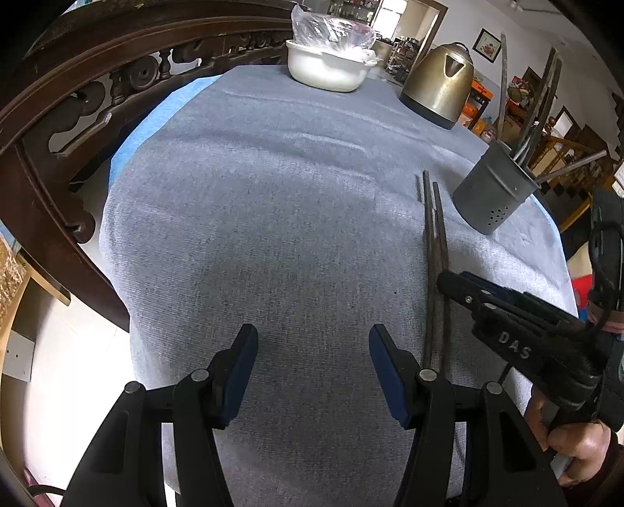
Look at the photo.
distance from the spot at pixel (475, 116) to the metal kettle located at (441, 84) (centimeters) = 390.1
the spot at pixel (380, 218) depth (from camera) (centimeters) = 20.2
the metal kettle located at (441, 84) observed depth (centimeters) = 34.9
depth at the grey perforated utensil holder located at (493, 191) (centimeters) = 19.5
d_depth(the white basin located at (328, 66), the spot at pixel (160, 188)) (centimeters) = 14.4
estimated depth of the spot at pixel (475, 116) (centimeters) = 263.0
